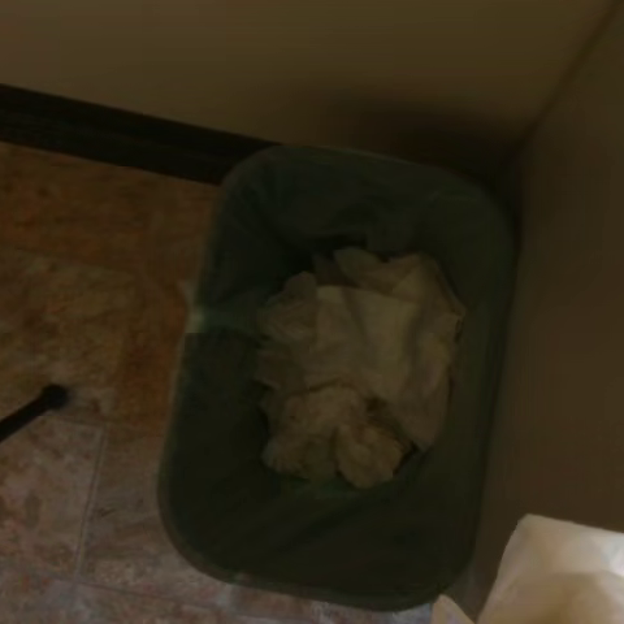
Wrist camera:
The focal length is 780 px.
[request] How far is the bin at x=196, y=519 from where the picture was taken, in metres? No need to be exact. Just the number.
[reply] 0.68
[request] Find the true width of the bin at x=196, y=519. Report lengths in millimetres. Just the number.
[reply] 270
